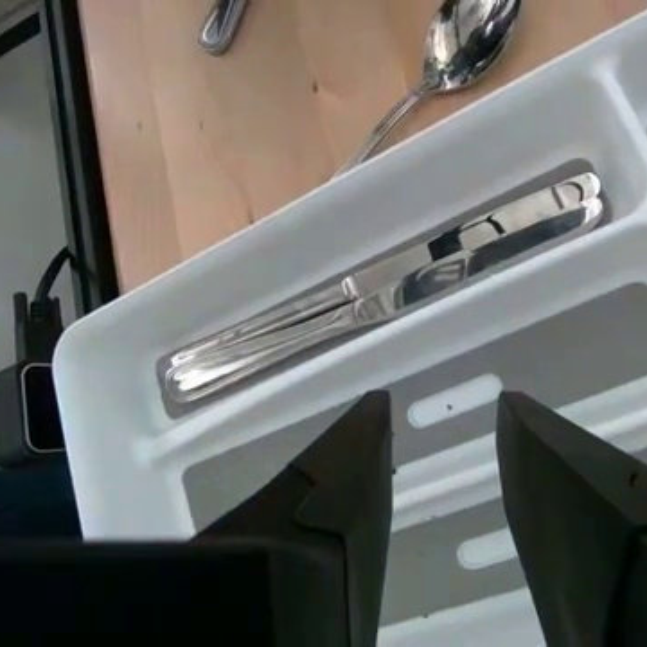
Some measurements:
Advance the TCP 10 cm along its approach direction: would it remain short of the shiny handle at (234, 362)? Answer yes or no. Yes
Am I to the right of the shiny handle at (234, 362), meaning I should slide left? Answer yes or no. Yes
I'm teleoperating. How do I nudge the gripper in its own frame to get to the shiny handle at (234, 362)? Left 8.6 cm, down 6.3 cm, forward 16.5 cm
